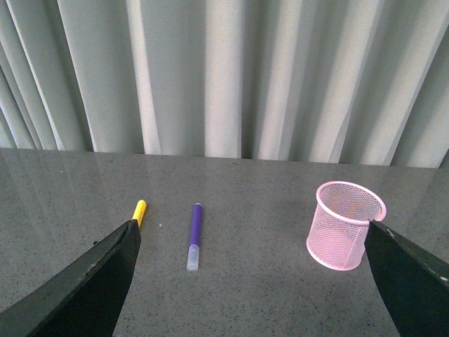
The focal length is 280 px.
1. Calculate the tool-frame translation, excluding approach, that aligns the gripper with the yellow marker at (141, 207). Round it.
It's 15 cm to the left and 22 cm down.
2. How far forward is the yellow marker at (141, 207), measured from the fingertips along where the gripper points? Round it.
That'd be 31 cm.
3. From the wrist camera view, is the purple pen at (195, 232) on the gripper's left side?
Yes.
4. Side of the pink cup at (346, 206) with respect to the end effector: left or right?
Should be right.
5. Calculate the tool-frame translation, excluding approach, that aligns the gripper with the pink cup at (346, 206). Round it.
The in-plane displacement from the gripper axis to the pink cup at (346, 206) amounts to 18 cm to the right and 18 cm down.
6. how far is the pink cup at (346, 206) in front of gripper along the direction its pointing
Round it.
26 cm in the pointing direction.
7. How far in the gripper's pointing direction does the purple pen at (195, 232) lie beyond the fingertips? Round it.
Looks like 25 cm.
